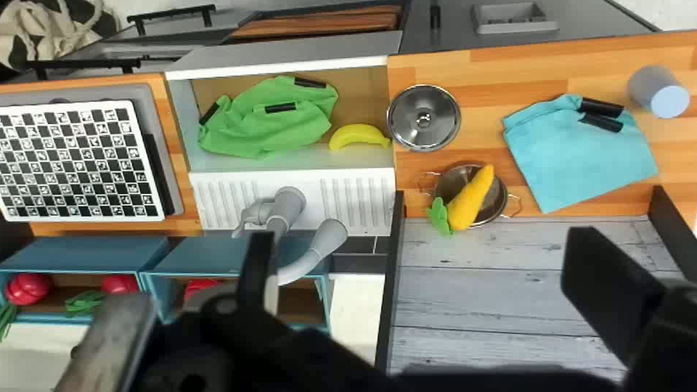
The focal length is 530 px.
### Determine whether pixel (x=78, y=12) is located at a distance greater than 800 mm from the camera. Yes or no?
yes

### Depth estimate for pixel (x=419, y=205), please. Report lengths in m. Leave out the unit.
0.78

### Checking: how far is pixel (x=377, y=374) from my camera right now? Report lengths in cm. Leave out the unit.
9

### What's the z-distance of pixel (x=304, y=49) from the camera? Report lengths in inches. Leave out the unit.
31

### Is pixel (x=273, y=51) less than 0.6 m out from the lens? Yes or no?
no

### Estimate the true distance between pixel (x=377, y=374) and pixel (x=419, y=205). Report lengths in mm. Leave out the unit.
698

